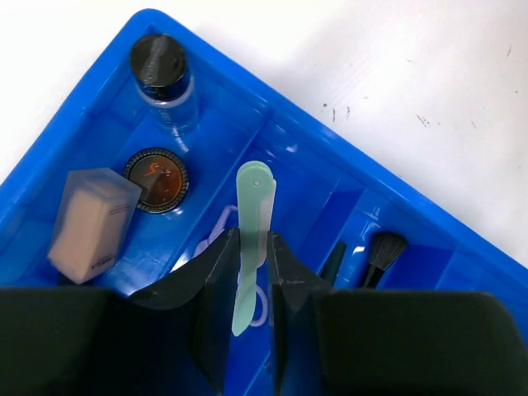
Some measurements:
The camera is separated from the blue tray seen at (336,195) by 0.258 meters.
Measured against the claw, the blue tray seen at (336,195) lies right.
